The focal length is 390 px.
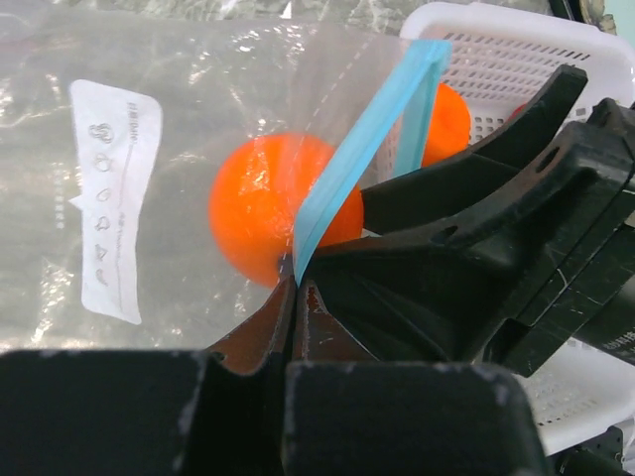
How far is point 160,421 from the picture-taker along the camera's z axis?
0.099 feet

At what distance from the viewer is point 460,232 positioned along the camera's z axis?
0.368 ft

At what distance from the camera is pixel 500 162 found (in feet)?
0.539

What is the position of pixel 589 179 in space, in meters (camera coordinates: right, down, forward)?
(0.060, -0.013, 0.084)

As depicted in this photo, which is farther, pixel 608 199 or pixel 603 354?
pixel 603 354

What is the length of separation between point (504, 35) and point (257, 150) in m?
0.242

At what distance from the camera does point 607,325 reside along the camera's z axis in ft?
0.400

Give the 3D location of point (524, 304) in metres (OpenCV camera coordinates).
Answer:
(0.059, 0.018, 0.110)

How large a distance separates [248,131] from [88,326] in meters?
0.193

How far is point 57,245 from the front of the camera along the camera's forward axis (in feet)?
0.902

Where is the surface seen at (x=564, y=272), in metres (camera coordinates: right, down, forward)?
(0.064, 0.008, 0.100)

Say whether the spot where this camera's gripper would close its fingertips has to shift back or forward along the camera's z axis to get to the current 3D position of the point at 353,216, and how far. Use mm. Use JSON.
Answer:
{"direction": "forward", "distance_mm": 33}

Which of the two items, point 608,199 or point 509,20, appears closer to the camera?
point 608,199

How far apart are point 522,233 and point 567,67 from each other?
8.4 centimetres

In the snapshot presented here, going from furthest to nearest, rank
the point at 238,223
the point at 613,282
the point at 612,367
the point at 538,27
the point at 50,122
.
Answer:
the point at 612,367 → the point at 538,27 → the point at 50,122 → the point at 238,223 → the point at 613,282

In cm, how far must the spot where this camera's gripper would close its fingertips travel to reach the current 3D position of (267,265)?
2.5

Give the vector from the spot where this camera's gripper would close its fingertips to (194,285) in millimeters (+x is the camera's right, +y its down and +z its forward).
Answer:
(-91, 18, 162)

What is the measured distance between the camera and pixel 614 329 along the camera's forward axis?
0.122m

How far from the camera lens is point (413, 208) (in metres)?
0.188

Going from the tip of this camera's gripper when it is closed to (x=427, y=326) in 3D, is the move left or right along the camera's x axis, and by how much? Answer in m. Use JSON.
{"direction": "right", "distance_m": 0.046}

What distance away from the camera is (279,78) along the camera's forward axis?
1.085 ft

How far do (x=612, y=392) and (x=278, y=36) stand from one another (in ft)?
1.497

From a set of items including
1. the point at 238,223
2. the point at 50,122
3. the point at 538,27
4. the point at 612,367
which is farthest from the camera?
the point at 612,367

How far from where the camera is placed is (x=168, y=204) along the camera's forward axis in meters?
0.302

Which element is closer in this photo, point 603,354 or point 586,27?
point 586,27

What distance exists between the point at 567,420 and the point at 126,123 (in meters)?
0.446

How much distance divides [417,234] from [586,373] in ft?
1.288
